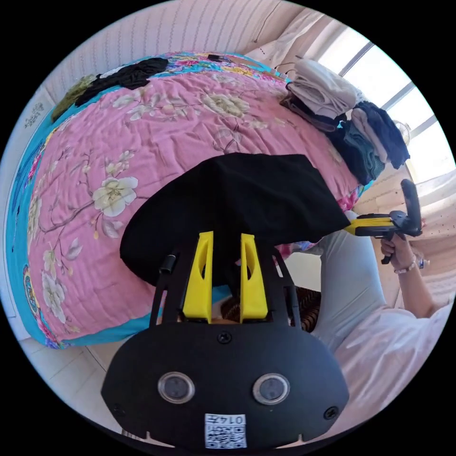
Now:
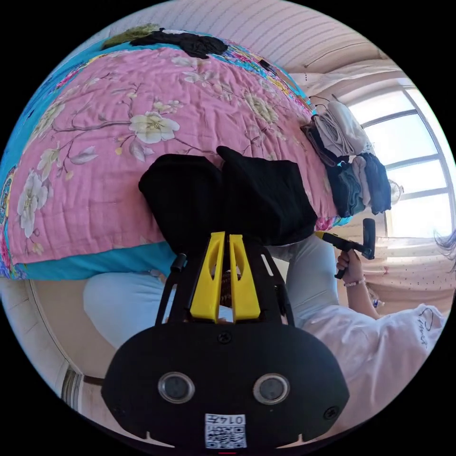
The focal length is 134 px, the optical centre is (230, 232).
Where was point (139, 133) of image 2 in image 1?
[105, 208]
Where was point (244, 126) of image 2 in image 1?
[210, 137]
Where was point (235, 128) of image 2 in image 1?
[200, 146]
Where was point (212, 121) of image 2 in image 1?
[171, 153]
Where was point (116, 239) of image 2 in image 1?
[128, 313]
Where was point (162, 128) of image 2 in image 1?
[122, 192]
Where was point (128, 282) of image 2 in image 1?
hidden
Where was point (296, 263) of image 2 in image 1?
[328, 262]
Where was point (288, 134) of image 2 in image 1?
[267, 119]
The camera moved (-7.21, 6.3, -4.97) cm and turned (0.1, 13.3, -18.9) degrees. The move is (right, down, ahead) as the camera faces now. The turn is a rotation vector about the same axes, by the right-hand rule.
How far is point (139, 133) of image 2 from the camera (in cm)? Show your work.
Match in image 1: (105, 208)
Lens distortion: too large to triangulate
Depth ≈ 17.6 cm
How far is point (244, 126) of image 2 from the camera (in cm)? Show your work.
Match in image 1: (210, 137)
Lens distortion: too large to triangulate
Depth ≈ 31.2 cm
